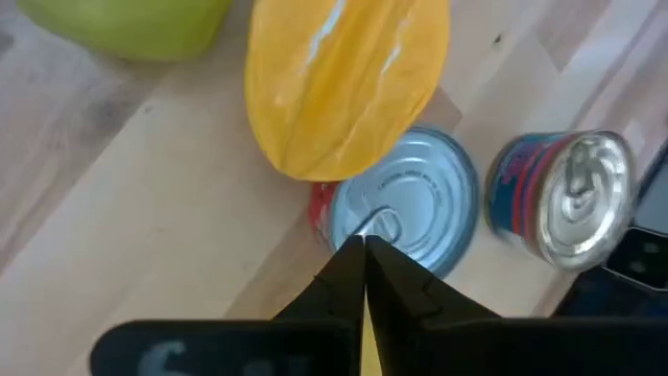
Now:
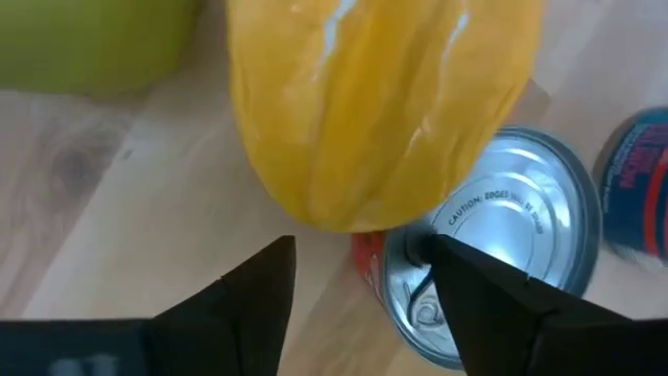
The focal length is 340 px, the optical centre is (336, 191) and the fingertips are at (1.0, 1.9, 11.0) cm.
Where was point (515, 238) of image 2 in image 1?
[422, 206]
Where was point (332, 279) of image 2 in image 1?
[291, 228]
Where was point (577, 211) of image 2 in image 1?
[467, 193]
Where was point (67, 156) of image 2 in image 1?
[100, 104]
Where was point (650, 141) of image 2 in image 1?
[522, 153]
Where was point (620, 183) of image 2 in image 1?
[501, 181]
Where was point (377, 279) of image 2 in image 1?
[325, 221]
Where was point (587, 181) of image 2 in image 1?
[474, 173]
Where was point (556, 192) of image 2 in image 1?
[454, 178]
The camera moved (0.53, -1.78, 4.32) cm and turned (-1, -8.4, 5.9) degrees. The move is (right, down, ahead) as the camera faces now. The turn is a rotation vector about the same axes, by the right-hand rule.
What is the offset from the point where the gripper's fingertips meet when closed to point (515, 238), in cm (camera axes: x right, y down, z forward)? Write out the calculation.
Same point in image 1: (422, 206)
Lens distortion: small
Without the rotation = (422, 206) rotated by (1, 8.4, -5.9) degrees = (478, 189)
Shift in y = 189 - 238 = -49 px
Pixels from centre = 189 - 191 = -2 px
Depth = (focal length * move down - pixels from centre * move ahead) / shift = (340 * (-1.78) - (-2) * 4.32) / (-49) = (-605.2 - (-8.64)) / (-49) = -596.56 / (-49) = 12.2 cm
Right of the camera = (x - centre x) * depth / focal length = (515 - 336) * 12.2 / 340 = 6.4 cm
Down from the camera = (y - centre y) * depth / focal length = (238 - 191) * 12.2 / 340 = 1.7 cm
Offset = (right, down, depth) - fingertips = (6.4, 1.7, 12.2) - (1.0, 1.9, 11.0) = (5.4, -0.2, 1.2) cm
Between the fingers? no
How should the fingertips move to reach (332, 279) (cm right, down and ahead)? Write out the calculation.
Same point in image 1: (291, 228)
Lens distortion: small
Without the rotation = (291, 228) rotated by (1, 8.4, -5.9) degrees = (345, 224)
Shift in y = 224 - 279 = -55 px
Pixels from centre = 224 - 191 = 33 px
Depth = (focal length * move down - pixels from centre * move ahead) / shift = (340 * (-1.78) - 33 * 4.32) / (-55) = (-605.2 - 142.56) / (-55) = -747.76 / (-55) = 13.6 cm
Right of the camera = (x - centre x) * depth / focal length = (332 - 336) * 13.6 / 340 = -0.2 cm
Down from the camera = (y - centre y) * depth / focal length = (279 - 191) * 13.6 / 340 = 3.5 cm
Offset = (right, down, depth) - fingertips = (-0.2, 3.5, 13.6) - (1.0, 1.9, 11.0) = (-1.2, 1.6, 2.6) cm
Between the fingers? no
